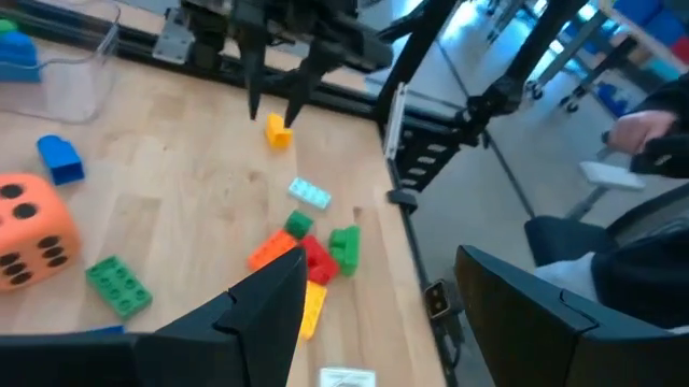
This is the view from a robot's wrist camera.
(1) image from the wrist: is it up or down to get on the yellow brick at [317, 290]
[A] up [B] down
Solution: B
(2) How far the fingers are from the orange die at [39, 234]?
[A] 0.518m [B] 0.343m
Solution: B
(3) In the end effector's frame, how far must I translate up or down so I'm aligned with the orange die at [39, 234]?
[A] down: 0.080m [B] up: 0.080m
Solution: A
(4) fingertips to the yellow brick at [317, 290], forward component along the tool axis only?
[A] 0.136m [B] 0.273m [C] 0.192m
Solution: B
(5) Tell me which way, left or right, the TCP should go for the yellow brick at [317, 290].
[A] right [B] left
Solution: B
